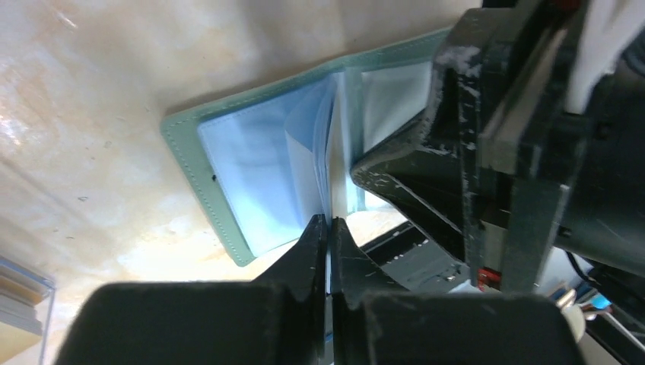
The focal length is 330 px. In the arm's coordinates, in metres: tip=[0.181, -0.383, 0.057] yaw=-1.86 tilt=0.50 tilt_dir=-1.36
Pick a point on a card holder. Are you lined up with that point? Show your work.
Card holder: at (278, 138)
Spot straight below the gripper: (297, 181)
Gap right in the picture ≈ -0.008 m
Gap up in the picture ≈ 0.027 m
Picture right, in the arm's axes = (cos(yaw), sin(yaw)) = (cos(-1.86), sin(-1.86)) = (-0.285, -0.958)
Picture up, in the arm's axes = (-sin(yaw), cos(yaw)) = (0.958, -0.285)
Move = gap right · picture right + gap up · picture up = -0.008 · (-0.285, -0.958) + 0.027 · (0.958, -0.285) = (0.028, 0.000) m
New position = tip + move = (0.181, -0.383) + (0.028, 0.000) = (0.209, -0.383) m
Distance to move = √(0.028² + 0.000²) = 0.028 m
Lined up (within 0.02 m)? 0.028 ≥ 0.02, so no
